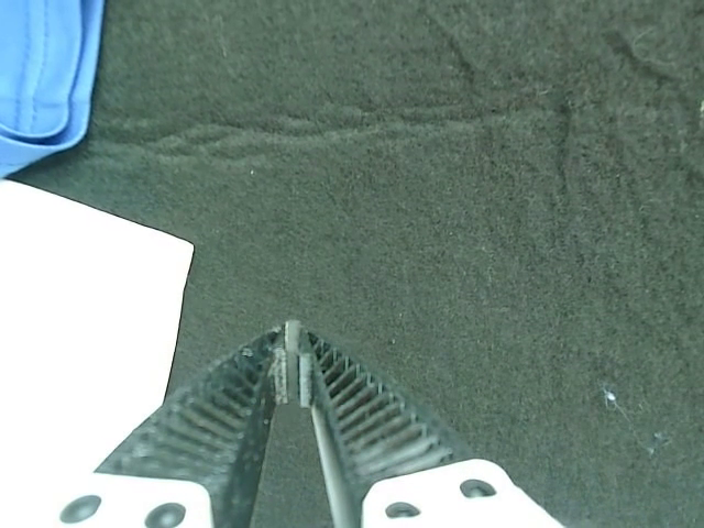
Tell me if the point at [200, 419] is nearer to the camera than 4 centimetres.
No
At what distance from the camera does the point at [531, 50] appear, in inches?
Close to 6.8 inches.
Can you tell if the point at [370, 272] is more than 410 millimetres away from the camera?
No
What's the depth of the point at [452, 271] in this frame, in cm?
Approximately 18.8 centimetres.
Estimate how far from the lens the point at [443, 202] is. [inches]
7.2 inches from the camera.
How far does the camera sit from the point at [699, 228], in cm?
The camera is 18.0 centimetres from the point at [699, 228].
